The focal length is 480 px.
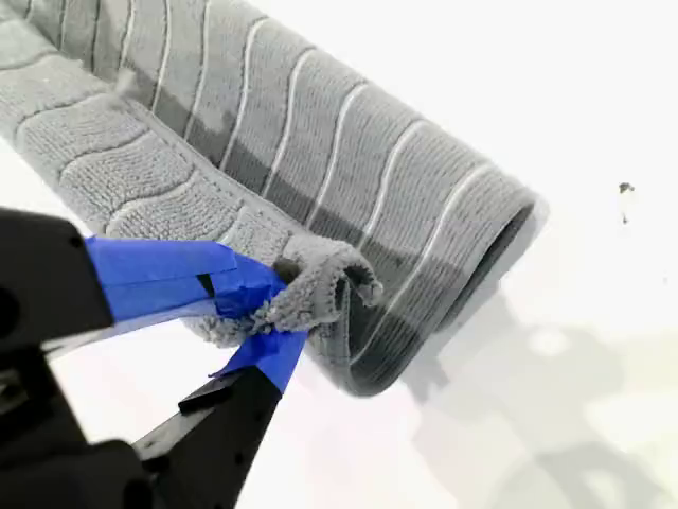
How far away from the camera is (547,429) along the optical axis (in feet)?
0.578

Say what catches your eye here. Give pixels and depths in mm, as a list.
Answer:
- towel (319, 139): 183 mm

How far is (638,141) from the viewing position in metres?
0.143

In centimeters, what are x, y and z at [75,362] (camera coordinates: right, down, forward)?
(-18.8, 7.6, 33.9)

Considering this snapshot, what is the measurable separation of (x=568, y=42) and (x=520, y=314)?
0.295 feet

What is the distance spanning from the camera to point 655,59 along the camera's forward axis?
0.137m

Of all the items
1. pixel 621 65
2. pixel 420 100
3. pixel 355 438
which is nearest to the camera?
pixel 621 65

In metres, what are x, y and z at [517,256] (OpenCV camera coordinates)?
(0.061, 0.001, 0.168)

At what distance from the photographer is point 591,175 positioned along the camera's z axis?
152mm

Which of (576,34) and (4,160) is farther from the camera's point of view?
(4,160)

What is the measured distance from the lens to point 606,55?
143mm

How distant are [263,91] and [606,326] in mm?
154

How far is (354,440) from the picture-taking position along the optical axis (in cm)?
22.7

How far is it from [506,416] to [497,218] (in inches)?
3.19

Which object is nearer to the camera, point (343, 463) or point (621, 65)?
point (621, 65)

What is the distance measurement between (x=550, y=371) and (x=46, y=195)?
0.311m

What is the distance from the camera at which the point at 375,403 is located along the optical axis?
0.706ft

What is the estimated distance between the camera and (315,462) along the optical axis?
24.3 cm
